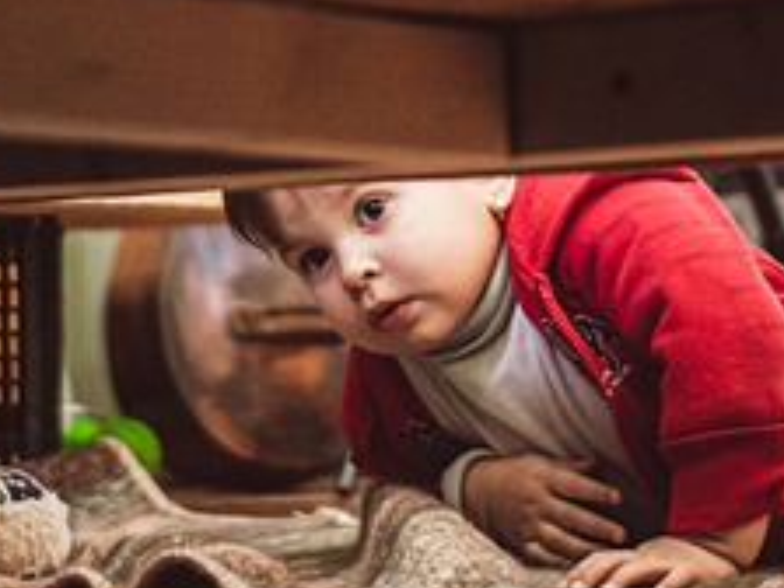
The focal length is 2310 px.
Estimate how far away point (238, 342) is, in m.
2.836
